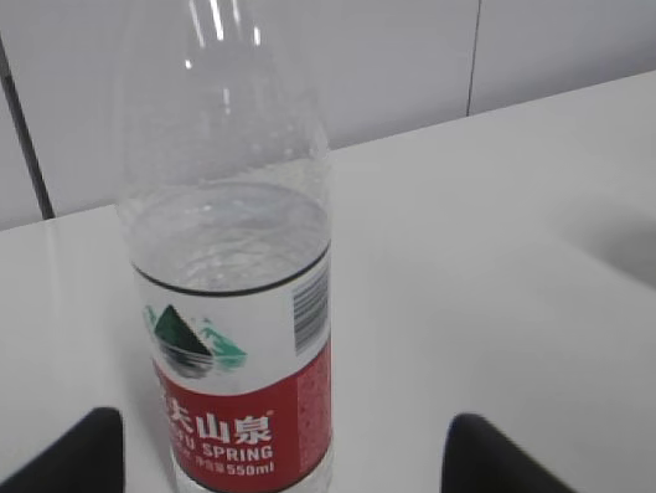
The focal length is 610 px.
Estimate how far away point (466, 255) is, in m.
0.374
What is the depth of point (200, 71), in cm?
45.1
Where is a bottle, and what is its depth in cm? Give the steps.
Pixel: (223, 211)
Edges: (135, 274), (327, 271)
Apparent size = √((327 - 135)² + (274 - 271)²) = 192 px
Real size ≈ 5.3 cm
Distance = focal length × real size / apparent size = 610 × 5.3 / 192 = 16.8 cm
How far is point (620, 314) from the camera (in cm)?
32.0
